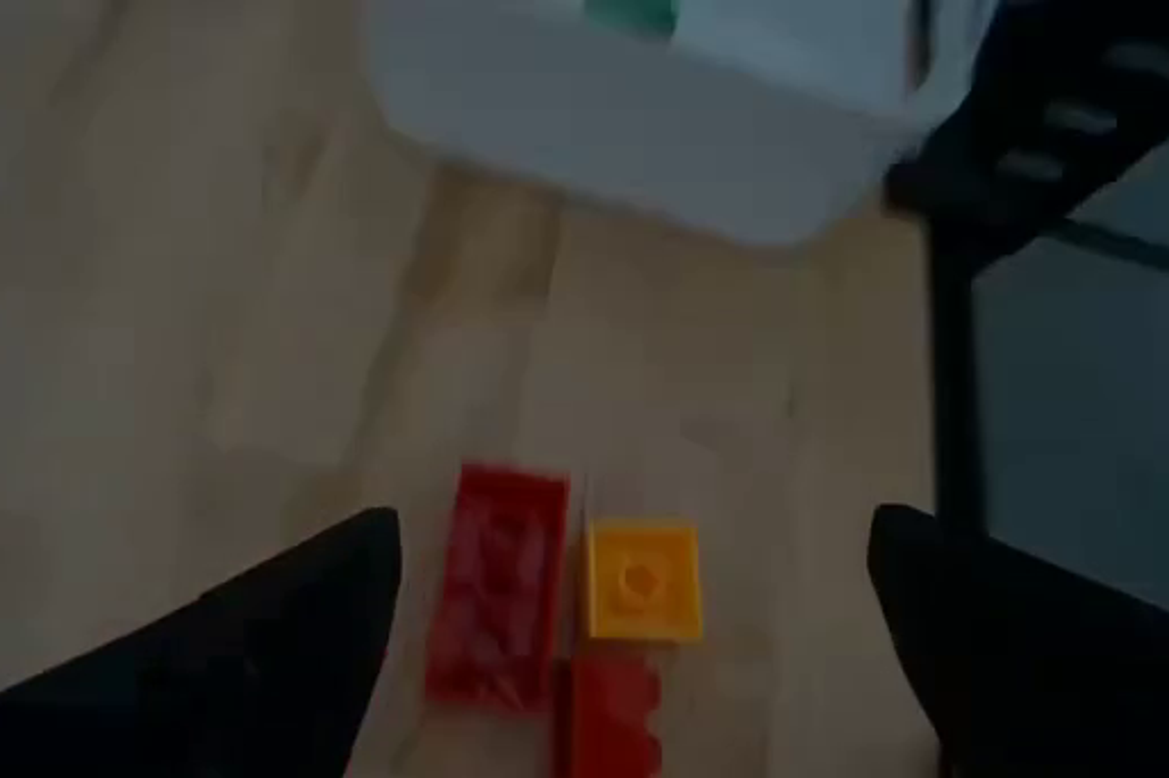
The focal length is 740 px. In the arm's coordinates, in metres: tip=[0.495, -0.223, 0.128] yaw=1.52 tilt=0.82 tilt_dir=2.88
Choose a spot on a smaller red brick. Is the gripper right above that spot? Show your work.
Smaller red brick: pixel (617, 726)
Spot straight below the gripper: (537, 645)
Error right in the picture: about 0.019 m
Error up in the picture: about -0.020 m
Picture right, in the arm's axes = (cos(yaw), sin(yaw)) = (cos(1.52), sin(1.52)) = (0.051, 0.999)
Picture up, in the arm's axes = (-sin(yaw), cos(yaw)) = (-0.999, 0.051)
Move = error right * picture right + error up * picture up = 0.019 * (0.051, 0.999) + (-0.020) * (-0.999, 0.051) = (0.021, 0.018) m
New position = tip + move = (0.495, -0.223) + (0.021, 0.018) = (0.516, -0.205) m
Distance to move = sqrt(0.021^2 + 0.018^2) = 0.028 m
Lined up (within 0.02 m)? 0.028 >= 0.02, so no
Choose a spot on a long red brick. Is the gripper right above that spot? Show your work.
Long red brick: pixel (499, 583)
Spot straight below the gripper: (537, 645)
Error right in the picture: about -0.011 m
Error up in the picture: about 0.015 m
Picture right, in the arm's axes = (cos(yaw), sin(yaw)) = (cos(1.52), sin(1.52)) = (0.051, 0.999)
Picture up, in the arm's axes = (-sin(yaw), cos(yaw)) = (-0.999, 0.051)
Move = error right * picture right + error up * picture up = -0.011 * (0.051, 0.999) + 0.015 * (-0.999, 0.051) = (-0.016, -0.010) m
New position = tip + move = (0.495, -0.223) + (-0.016, -0.010) = (0.479, -0.233) m
Distance to move = sqrt((-0.016)^2 + (-0.010)^2) = 0.019 m
Lined up (within 0.02 m)? 0.019 < 0.02, so yes
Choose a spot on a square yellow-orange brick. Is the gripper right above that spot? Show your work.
Square yellow-orange brick: pixel (644, 578)
Spot straight below the gripper: (537, 645)
Error right in the picture: about 0.029 m
Error up in the picture: about 0.019 m
Picture right, in the arm's axes = (cos(yaw), sin(yaw)) = (cos(1.52), sin(1.52)) = (0.051, 0.999)
Picture up, in the arm's axes = (-sin(yaw), cos(yaw)) = (-0.999, 0.051)
Move = error right * picture right + error up * picture up = 0.029 * (0.051, 0.999) + 0.019 * (-0.999, 0.051) = (-0.018, 0.030) m
New position = tip + move = (0.495, -0.223) + (-0.018, 0.030) = (0.477, -0.193) m
Distance to move = sqrt((-0.018)^2 + 0.030^2) = 0.035 m
Lined up (within 0.02 m)? 0.035 >= 0.02, so no
